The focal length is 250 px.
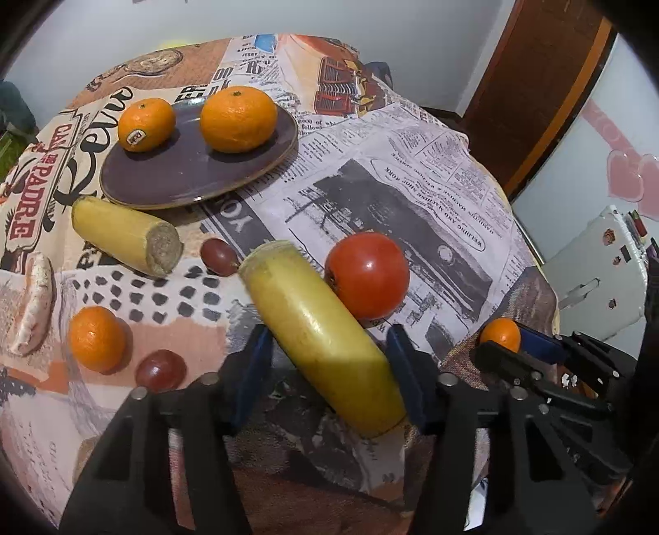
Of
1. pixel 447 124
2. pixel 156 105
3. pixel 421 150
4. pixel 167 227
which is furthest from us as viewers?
pixel 447 124

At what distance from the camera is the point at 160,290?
0.126 metres

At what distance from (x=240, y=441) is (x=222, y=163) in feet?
0.652

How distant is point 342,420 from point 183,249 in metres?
0.140

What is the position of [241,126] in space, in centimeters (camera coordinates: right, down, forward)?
(-6.8, -10.6, 16.6)

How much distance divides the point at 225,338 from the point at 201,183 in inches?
4.82

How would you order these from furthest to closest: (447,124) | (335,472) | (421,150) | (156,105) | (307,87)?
1. (447,124)
2. (307,87)
3. (421,150)
4. (156,105)
5. (335,472)

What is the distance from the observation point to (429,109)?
1653 millimetres

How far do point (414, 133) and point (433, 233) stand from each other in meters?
0.149

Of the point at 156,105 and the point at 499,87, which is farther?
the point at 499,87

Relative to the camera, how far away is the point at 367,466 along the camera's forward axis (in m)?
0.093

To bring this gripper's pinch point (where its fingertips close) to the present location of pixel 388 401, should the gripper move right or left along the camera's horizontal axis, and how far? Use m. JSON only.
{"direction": "right", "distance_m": 0.025}

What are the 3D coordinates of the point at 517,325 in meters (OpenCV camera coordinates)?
(0.141, 0.046, 0.149)

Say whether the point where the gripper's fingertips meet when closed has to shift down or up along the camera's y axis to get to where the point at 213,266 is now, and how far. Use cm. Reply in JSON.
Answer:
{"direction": "up", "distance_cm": 3.4}

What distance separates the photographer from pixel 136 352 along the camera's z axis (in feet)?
0.343

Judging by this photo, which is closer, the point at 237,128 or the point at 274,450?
the point at 274,450

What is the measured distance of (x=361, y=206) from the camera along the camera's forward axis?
7.58 inches

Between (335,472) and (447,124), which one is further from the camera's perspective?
(447,124)

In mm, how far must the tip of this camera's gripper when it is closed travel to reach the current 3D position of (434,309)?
76

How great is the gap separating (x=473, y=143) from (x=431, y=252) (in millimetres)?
2099

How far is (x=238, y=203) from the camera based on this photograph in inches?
6.61

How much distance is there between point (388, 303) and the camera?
0.418ft

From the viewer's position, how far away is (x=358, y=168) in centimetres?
21.7

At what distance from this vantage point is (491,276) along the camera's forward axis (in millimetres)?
182

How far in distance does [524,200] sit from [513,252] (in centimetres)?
112.4

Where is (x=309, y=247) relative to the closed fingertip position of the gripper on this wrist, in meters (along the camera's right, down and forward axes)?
(-0.014, -0.046, 0.034)

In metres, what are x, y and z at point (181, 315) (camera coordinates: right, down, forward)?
(-0.083, 0.028, 0.121)
